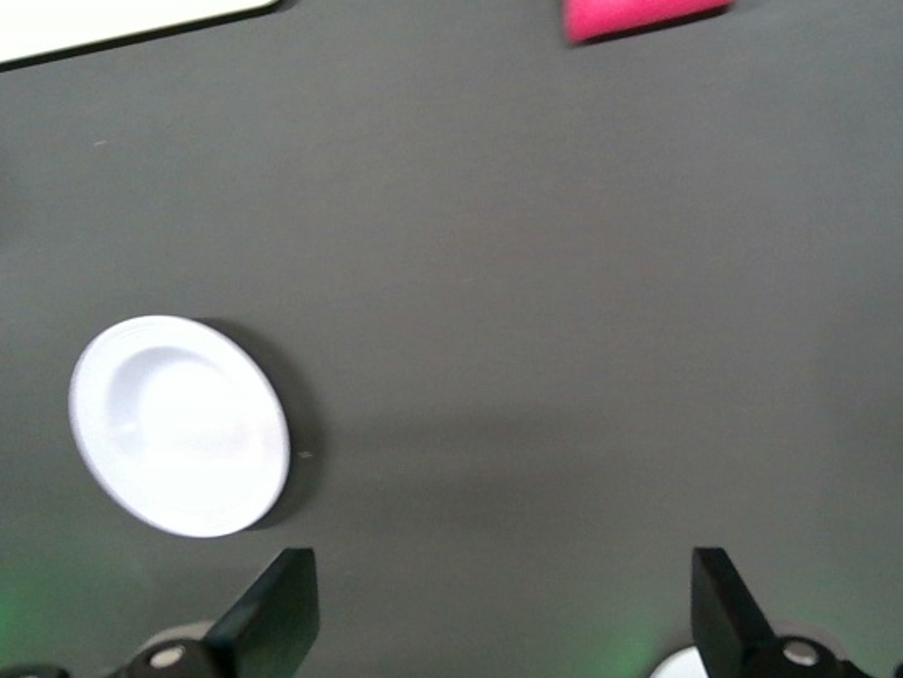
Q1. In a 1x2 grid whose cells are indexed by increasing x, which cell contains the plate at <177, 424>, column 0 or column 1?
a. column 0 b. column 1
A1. a

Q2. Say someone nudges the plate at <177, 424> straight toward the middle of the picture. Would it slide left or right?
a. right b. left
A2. a

